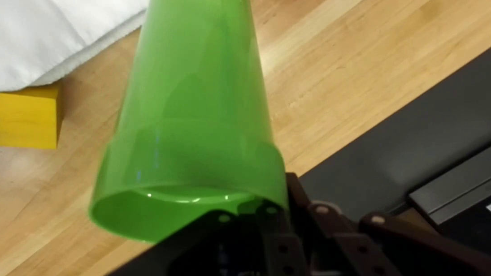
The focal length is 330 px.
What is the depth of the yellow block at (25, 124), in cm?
29.5
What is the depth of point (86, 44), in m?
0.292
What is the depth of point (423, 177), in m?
2.177
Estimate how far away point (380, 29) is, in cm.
36.3
